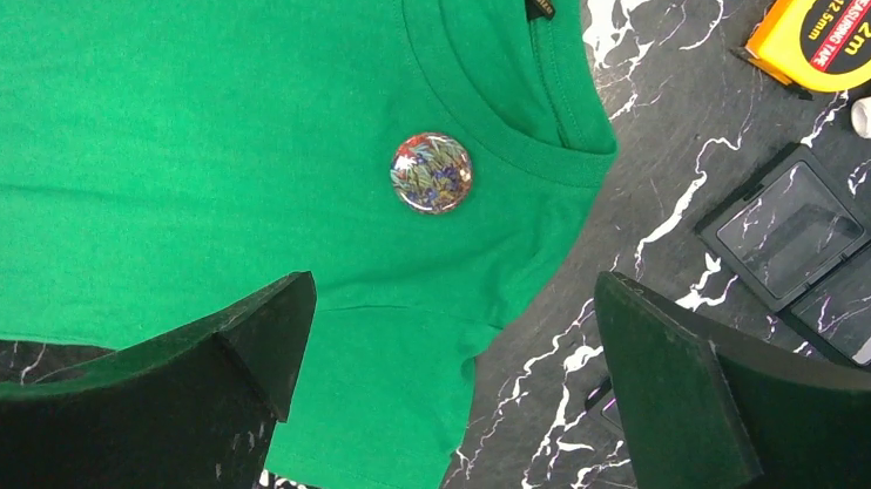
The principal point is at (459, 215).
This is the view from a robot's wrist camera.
**Please state where the round grey patterned badge is relative to the camera as three numbers (x, y, z) in centimeters, using axes x right, y down, z forward.**
-1.5, -2.2, 27.7

**Please state where the yellow tape measure is relative to the camera as three numbers (x, y, z) in centimeters, using axes x right, y down, z forward.**
16.9, -9.0, 23.3

